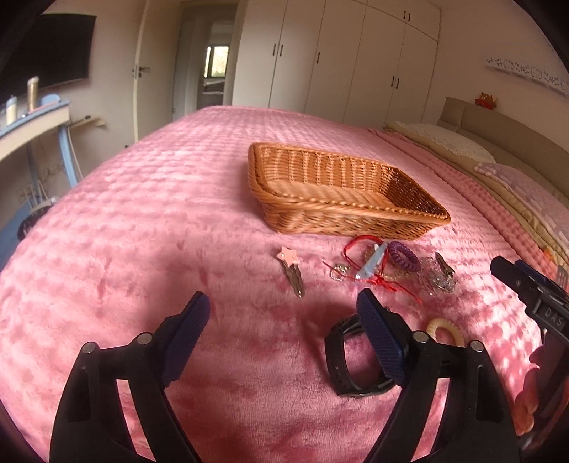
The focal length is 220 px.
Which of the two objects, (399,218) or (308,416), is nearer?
(308,416)

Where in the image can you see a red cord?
(355, 246)

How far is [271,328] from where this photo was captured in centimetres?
15.8

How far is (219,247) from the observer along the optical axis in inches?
8.56

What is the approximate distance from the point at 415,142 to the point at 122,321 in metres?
1.572

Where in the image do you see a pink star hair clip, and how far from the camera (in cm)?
(289, 265), 20.8 cm

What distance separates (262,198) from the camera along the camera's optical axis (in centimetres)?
19.9

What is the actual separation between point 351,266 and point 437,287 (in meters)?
0.126

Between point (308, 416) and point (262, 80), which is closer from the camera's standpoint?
point (308, 416)

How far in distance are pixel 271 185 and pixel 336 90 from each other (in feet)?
6.668

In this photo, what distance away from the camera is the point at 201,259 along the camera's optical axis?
20.1 centimetres

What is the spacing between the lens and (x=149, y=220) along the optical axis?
0.230 m

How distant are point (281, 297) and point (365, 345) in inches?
3.27

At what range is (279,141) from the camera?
0.581 metres

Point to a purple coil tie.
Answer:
(403, 255)

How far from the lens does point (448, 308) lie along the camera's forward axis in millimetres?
196

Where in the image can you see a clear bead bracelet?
(435, 280)

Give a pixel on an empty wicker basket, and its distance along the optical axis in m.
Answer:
[341,192], 0.356 m

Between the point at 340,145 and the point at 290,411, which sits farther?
the point at 340,145

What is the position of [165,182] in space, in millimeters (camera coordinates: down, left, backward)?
(-84, 190, -305)

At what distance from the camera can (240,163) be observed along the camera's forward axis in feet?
1.320

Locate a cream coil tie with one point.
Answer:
(446, 331)

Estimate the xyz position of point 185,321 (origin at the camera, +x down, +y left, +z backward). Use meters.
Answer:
(0.036, 0.041, -0.080)
